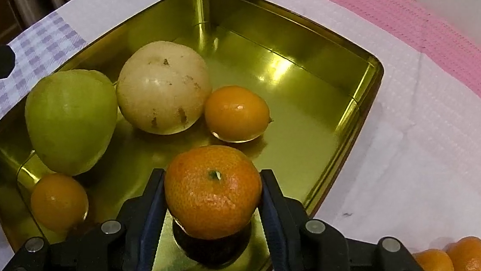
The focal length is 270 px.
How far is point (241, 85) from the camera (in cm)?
21.1
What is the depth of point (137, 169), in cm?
17.2
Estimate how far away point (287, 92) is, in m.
0.204
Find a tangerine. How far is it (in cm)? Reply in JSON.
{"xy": [212, 185], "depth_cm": 9.6}
